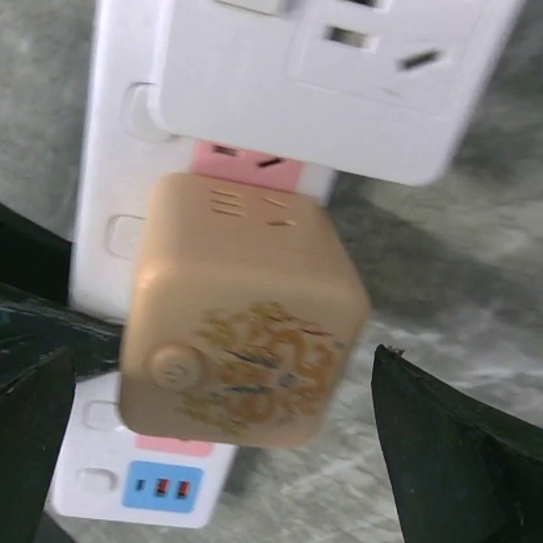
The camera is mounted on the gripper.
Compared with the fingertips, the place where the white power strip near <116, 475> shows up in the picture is lower.
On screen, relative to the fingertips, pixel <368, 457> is lower.
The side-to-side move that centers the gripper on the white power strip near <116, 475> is 1.9 inches left.
